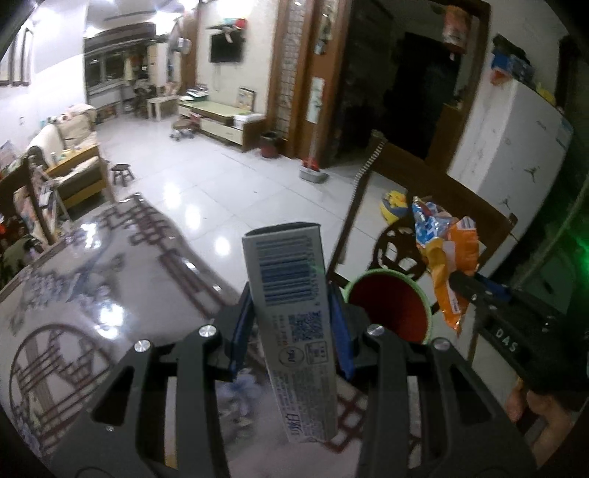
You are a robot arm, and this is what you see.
> Taking depth into account, what's the distance between pixel (345, 170) and pixel (120, 256)?
[A] 244 cm [B] 43 cm [C] 137 cm [D] 77 cm
[A] 244 cm
> Is pixel (120, 256) farther from the camera than pixel (304, 71), or is it the other way around?
[A] pixel (304, 71) [B] pixel (120, 256)
[A] pixel (304, 71)
> Calculate the distance from pixel (303, 134) to pixel (451, 106).
[A] 77 cm [B] 199 cm [C] 124 cm [D] 48 cm
[B] 199 cm
> Compared with pixel (373, 110), is pixel (451, 106) closer to the camera?
[A] Yes [B] No
[A] Yes
> Let me know the depth of pixel (345, 170).
[A] 249 cm [B] 538 cm
[A] 249 cm
> Estimate depth: pixel (157, 173).
[A] 204 cm [B] 94 cm
[A] 204 cm
